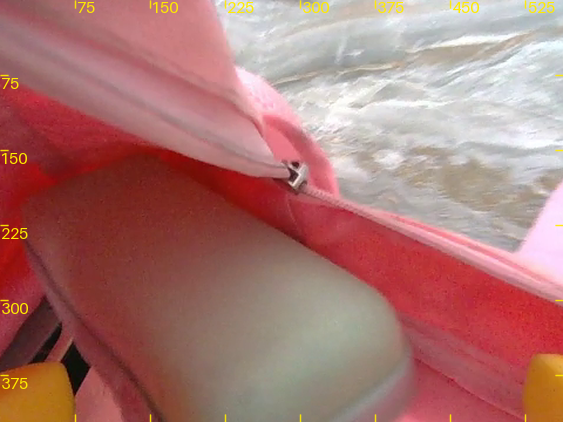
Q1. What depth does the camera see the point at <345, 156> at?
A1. 0.284 m

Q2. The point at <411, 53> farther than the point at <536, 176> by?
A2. 0.061 m

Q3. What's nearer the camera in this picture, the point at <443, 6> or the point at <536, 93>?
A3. the point at <536, 93>

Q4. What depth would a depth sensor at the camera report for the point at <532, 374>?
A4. 0.091 m

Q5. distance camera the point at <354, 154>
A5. 0.282 m

